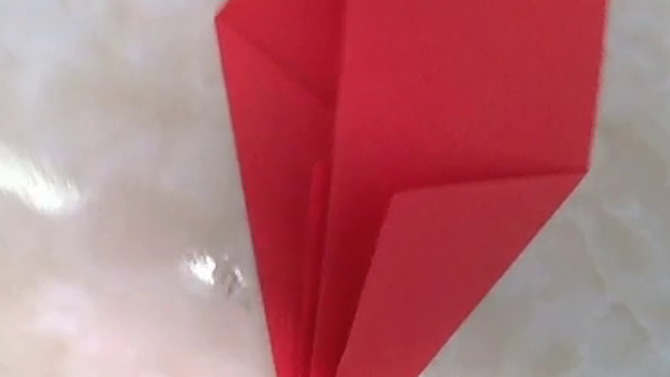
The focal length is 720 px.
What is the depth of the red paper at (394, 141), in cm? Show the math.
Physical size ≈ 10.8 cm
Edges: (218, 32), (537, 229)
Size in pixels = √((537 − 218)² + (229 − 32)²) = 375 px
Depth = focal length × physical size ÷ size in pixels = 720 × 10.8 ÷ 375 = 20.7 cm
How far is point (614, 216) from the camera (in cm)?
22.4
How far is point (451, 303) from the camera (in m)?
0.204
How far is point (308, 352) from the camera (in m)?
0.186
